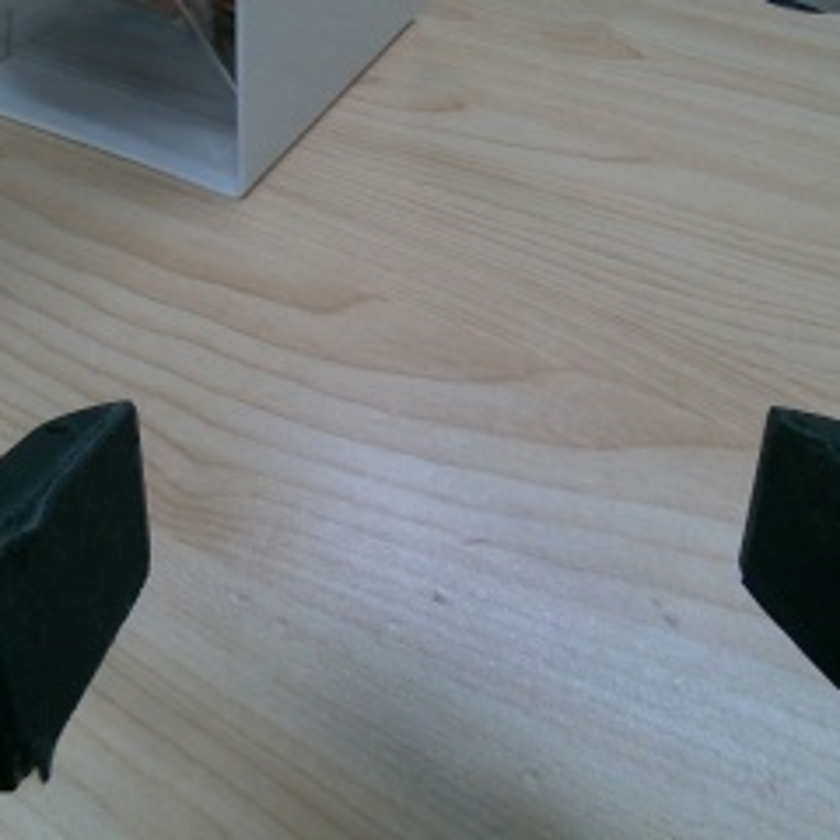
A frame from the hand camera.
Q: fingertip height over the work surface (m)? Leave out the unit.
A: 0.055
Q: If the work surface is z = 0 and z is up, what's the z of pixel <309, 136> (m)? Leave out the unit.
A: 0.000
